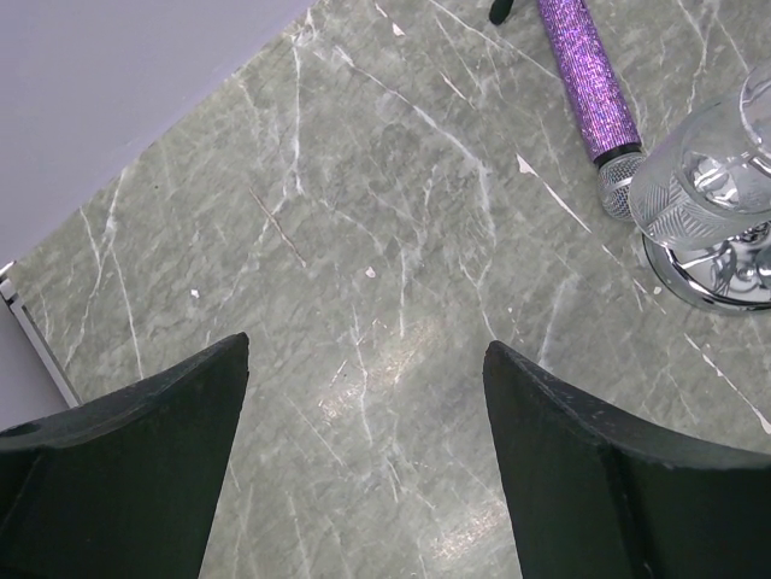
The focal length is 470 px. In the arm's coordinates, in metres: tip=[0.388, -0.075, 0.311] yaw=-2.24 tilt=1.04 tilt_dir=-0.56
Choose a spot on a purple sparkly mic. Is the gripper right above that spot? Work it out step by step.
Purple sparkly mic: at (587, 72)
Going straight down, the gripper lands at: (435, 360)
Gap right in the image ≈ 0.138 m
Gap up in the image ≈ 0.251 m
Image right, in the arm's axes = (cos(yaw), sin(yaw)) = (cos(-2.24), sin(-2.24)) = (-0.620, -0.784)
Image up, in the arm's axes = (-sin(yaw), cos(yaw)) = (0.784, -0.620)
Move = gap right × image right + gap up × image up = 0.138 × (-0.620, -0.784) + 0.251 × (0.784, -0.620) = (0.111, -0.264) m
Goal = tip + move = (0.388, -0.075) + (0.111, -0.264) = (0.499, -0.339) m
Length of the move = √(0.111² + (-0.264)²) = 0.286 m
Lined up (within 0.02 m)? 0.286 ≥ 0.02, so no
